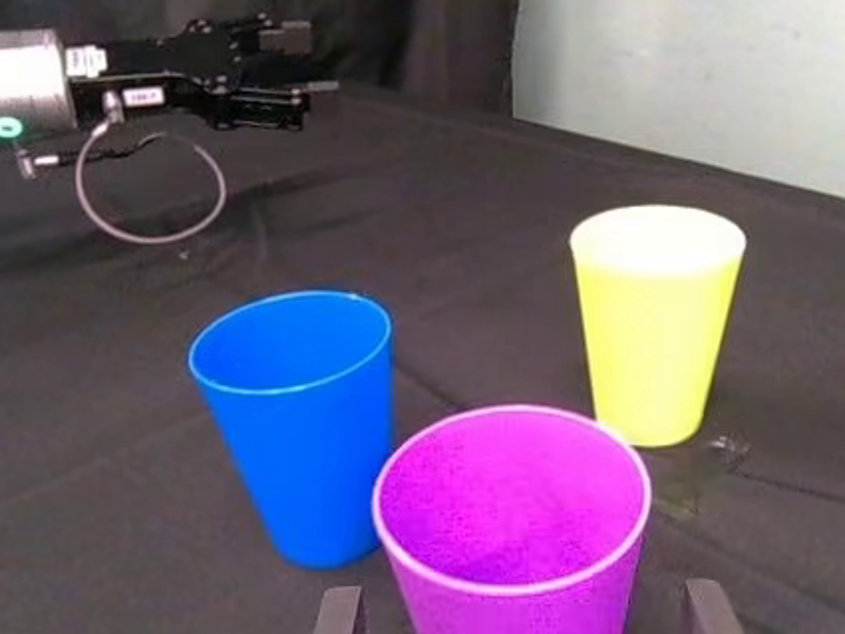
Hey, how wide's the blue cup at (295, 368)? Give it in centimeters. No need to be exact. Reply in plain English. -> The blue cup at (295, 368) is roughly 5 centimetres across.
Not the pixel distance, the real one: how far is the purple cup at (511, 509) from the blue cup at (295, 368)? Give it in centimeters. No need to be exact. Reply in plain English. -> distance from the purple cup at (511, 509) to the blue cup at (295, 368) is roughly 11 centimetres
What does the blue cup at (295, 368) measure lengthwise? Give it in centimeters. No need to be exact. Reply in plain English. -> Along its longest axis, the blue cup at (295, 368) measures 9 centimetres.
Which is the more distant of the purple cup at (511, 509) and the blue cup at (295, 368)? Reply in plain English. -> Of the two, the purple cup at (511, 509) and the blue cup at (295, 368), the farther is the blue cup.
